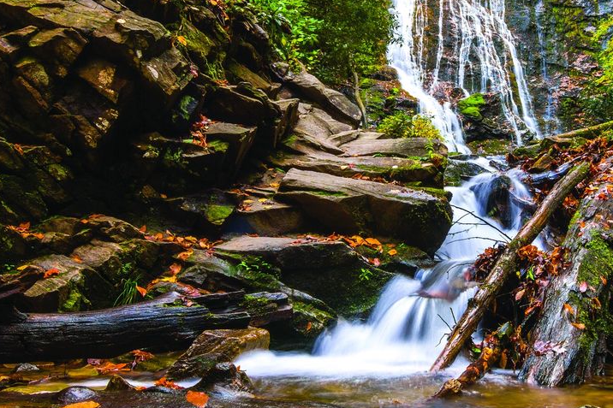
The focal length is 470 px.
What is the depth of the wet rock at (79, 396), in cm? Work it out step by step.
Edge pixels: (55, 398), (97, 391)
Physical size ≈ 18.0 cm
Size in the image = sqrt((97 - 55)^2 + (398 - 391)^2) = 43 px
Depth = focal length * physical size / size in the image = 470 * 18.0 / 43 = 196.7 cm
